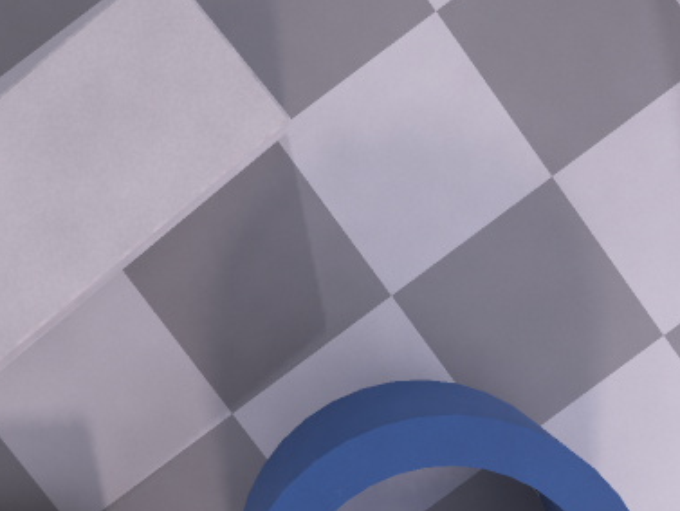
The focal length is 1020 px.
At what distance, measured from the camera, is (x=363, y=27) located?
27.2 cm

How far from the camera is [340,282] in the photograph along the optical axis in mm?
274

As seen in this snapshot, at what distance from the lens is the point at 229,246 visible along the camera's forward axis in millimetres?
272

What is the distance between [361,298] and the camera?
275mm

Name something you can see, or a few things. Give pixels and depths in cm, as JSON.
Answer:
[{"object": "box", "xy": [53, 188], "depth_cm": 22.7}]

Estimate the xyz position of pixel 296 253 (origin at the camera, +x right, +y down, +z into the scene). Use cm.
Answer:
(-1.2, 0.0, 27.3)

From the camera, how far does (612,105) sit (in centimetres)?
27.7

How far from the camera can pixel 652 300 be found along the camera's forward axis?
28.1 cm

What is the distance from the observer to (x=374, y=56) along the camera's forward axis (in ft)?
0.89

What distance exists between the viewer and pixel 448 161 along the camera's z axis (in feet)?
0.90
